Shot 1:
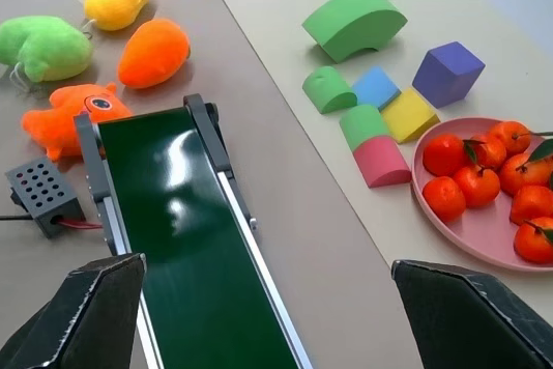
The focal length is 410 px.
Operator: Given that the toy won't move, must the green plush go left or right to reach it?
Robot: right
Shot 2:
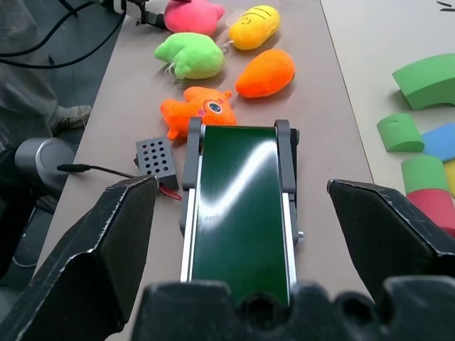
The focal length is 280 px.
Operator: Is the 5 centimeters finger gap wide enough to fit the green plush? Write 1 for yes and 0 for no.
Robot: 0
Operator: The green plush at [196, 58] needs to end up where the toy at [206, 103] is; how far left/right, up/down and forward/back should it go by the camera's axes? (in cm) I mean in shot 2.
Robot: right by 1.7, down by 7.5 and back by 4.9
